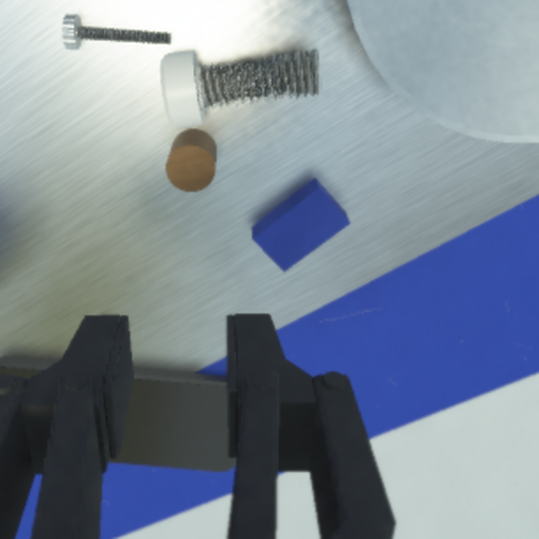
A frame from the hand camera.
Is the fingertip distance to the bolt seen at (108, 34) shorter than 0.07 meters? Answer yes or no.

no

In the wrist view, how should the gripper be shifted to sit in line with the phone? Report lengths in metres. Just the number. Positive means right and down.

[-0.022, +0.150]

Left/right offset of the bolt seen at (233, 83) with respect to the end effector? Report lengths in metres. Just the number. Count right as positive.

+0.017

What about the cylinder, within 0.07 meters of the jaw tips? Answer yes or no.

no

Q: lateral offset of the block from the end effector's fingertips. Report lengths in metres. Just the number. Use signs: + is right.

+0.049

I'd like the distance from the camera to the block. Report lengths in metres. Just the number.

0.265

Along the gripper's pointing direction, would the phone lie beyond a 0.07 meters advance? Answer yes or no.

yes

